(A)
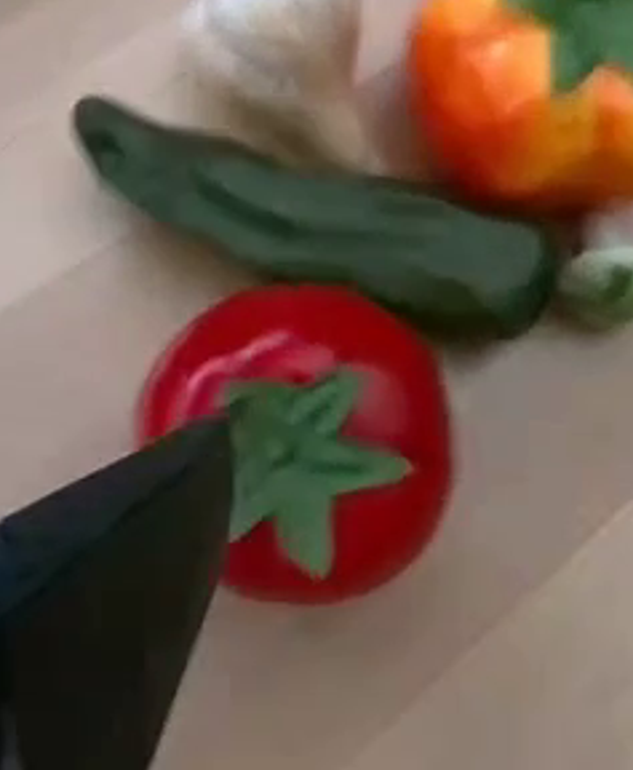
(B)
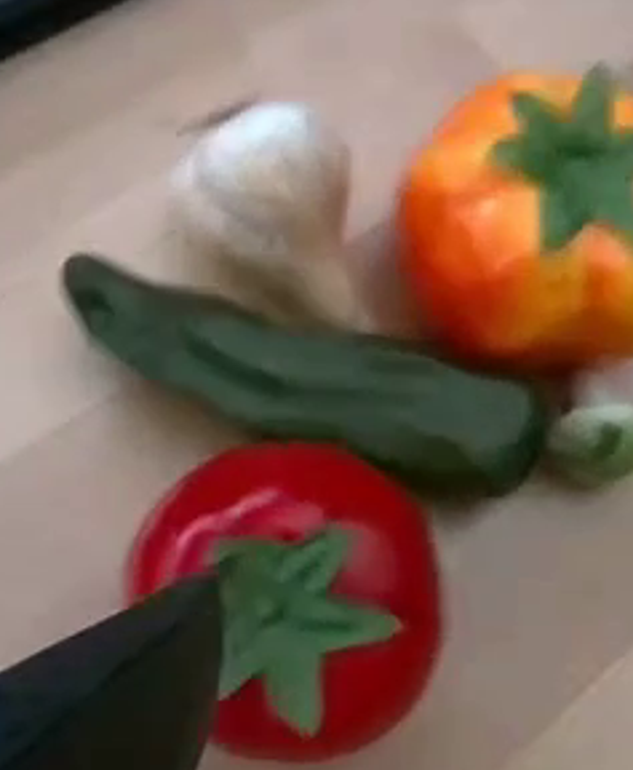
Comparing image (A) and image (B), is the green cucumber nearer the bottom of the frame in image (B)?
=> yes
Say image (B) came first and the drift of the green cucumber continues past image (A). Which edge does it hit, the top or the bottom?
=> the top
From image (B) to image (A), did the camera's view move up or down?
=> down
